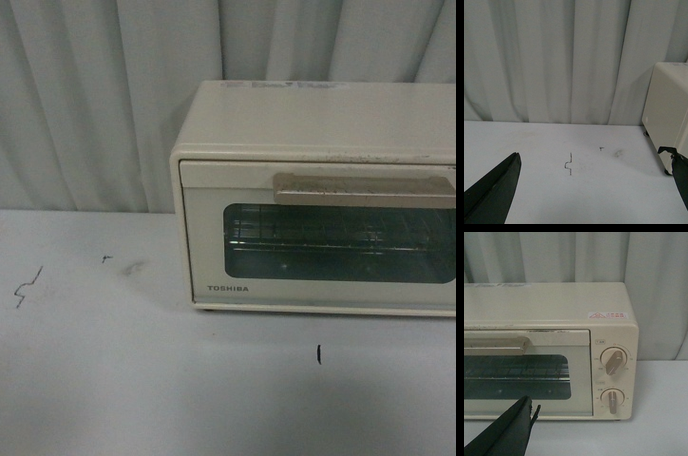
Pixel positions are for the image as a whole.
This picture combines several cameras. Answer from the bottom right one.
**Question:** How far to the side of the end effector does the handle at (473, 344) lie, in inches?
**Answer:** 6.4 in left

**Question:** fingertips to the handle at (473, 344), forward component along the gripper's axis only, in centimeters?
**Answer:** 17.0 cm

